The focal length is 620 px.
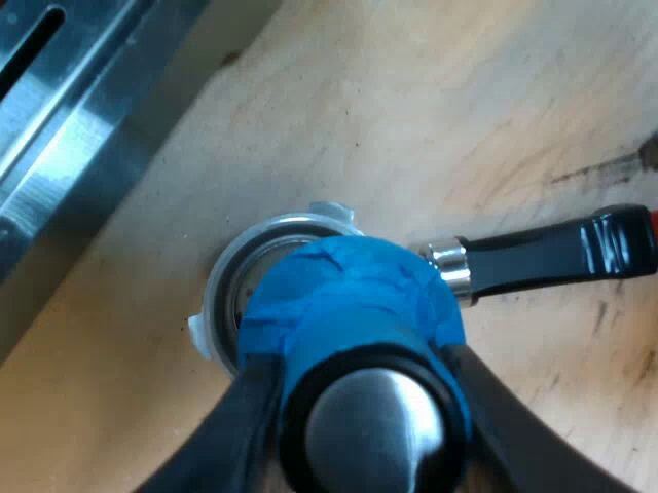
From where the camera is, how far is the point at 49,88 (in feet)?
0.543

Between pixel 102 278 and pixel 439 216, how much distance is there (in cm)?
12.5

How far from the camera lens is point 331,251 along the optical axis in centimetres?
13.0

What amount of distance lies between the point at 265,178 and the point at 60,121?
7.9cm

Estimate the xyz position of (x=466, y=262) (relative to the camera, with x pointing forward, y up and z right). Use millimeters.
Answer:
(214, 0, 44)

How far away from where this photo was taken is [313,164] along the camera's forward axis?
234mm

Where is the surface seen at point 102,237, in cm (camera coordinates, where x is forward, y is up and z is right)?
(21.8, 0.8, -8.2)

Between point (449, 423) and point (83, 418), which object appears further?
point (83, 418)

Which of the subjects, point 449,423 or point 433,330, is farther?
point 433,330

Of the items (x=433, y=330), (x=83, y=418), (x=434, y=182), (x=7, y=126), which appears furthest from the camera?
(x=434, y=182)

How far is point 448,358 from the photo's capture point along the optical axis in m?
0.110

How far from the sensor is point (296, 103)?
0.235 meters

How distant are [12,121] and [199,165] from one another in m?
0.072

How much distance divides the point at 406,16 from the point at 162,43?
110mm

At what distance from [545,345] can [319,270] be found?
14.6cm

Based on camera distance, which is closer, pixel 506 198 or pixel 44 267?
pixel 44 267

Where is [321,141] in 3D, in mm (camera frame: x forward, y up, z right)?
(235, 46, -6)

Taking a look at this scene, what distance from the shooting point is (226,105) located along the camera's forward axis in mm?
230

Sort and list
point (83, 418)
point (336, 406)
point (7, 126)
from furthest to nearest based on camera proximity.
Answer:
point (83, 418)
point (7, 126)
point (336, 406)

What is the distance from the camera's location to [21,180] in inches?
6.43

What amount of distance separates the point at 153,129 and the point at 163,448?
0.351 feet

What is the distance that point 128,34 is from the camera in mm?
170

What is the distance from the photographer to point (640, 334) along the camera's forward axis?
0.251 metres
